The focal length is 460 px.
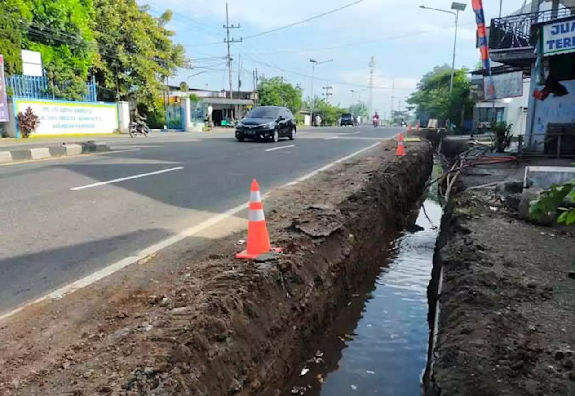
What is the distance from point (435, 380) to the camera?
8.77 ft

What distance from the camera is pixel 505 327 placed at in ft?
10.0

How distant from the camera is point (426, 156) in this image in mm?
15023

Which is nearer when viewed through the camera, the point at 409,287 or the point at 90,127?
the point at 409,287

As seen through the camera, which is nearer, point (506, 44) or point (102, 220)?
point (102, 220)

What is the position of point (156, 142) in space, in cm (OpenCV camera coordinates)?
(-508, -216, 1780)

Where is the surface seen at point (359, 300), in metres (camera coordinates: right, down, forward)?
(0.84, 1.20, 5.39)

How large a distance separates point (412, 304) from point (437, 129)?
2955 centimetres

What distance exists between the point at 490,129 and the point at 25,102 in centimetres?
2095

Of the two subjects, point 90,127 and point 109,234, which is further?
point 90,127

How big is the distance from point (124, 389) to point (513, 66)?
18510mm

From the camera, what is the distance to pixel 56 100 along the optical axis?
79.2 feet

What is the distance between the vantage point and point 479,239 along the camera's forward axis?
198 inches

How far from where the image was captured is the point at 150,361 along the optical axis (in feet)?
7.61

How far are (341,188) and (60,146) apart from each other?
8.93 meters

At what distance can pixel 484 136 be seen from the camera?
23.0m

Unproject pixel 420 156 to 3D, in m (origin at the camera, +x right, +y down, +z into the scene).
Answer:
(3.94, -1.24, 13.58)

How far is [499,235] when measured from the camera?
5.26 metres

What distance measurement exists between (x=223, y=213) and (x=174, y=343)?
3.58m

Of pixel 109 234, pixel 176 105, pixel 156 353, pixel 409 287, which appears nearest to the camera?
pixel 156 353

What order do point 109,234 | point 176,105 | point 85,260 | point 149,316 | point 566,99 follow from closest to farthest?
point 149,316 → point 85,260 → point 109,234 → point 566,99 → point 176,105

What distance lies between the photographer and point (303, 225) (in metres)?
4.97

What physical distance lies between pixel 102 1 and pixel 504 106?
86.7 feet
